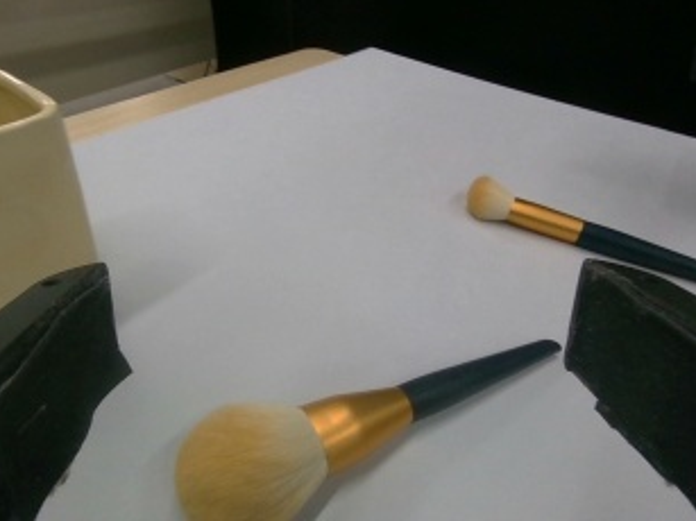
Input: Width of the gold ferrule @ <357, 420> please. I need it in mm. No need to be exact. Answer in a sentence.
Output: To fit around the gold ferrule @ <357, 420>, the fingers should spread 23 millimetres.
Input: Find which of the makeup brush @ <495, 205> and the gold ferrule @ <357, 420> lies farther from the camera. Answer in a sentence.
Output: For the makeup brush @ <495, 205> versus the gold ferrule @ <357, 420>, the deeper object is the makeup brush.
Input: What is the direct line distance between the makeup brush @ <495, 205> and the gold ferrule @ <357, 420> in mm? No need to be exact. Answer in a sentence.
Output: The 3D distance between the makeup brush @ <495, 205> and the gold ferrule @ <357, 420> comes to 206 millimetres.
